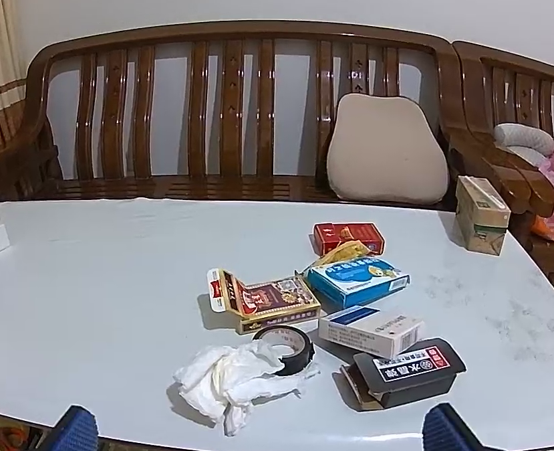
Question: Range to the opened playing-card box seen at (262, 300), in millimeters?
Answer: 423 mm.

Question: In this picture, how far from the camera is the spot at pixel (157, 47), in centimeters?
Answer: 143.9 cm.

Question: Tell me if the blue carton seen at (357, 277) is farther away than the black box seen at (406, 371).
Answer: Yes.

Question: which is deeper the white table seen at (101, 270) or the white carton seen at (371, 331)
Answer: The white table.

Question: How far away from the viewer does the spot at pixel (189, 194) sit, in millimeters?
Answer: 1365 mm.

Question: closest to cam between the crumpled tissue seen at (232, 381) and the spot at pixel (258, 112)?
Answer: The crumpled tissue seen at (232, 381).

